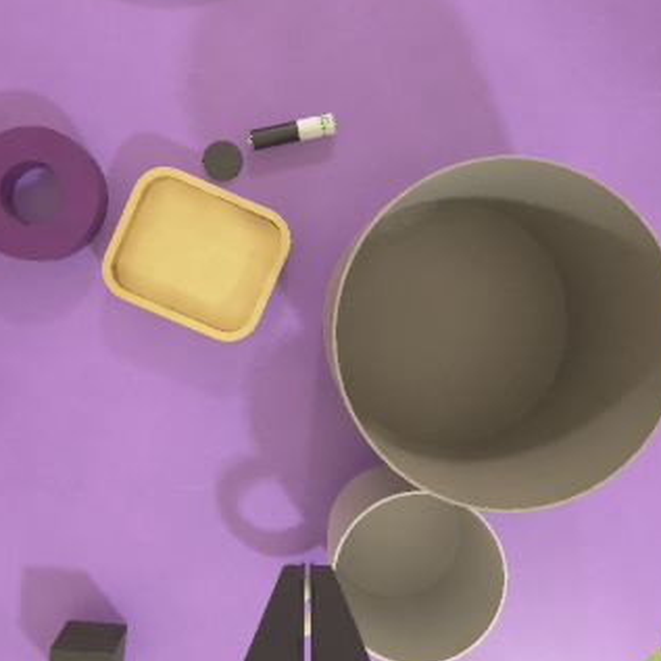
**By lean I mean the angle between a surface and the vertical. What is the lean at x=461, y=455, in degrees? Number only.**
3

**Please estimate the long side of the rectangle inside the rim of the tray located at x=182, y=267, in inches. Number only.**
2.9

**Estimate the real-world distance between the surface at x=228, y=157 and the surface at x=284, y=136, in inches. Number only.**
1.3

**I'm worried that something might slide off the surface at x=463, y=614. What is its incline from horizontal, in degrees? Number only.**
88

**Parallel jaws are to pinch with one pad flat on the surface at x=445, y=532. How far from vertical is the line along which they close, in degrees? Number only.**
0

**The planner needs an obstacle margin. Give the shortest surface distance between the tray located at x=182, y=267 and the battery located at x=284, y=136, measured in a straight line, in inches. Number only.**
1.0

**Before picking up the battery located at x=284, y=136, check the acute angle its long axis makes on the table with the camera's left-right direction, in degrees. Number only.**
12

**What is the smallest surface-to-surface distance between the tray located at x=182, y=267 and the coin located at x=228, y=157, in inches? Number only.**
0.2

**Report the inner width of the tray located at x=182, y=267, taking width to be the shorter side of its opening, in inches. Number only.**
2.4

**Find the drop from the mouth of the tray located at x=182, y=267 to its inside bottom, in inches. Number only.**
0.5

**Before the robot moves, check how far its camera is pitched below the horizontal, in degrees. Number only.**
84

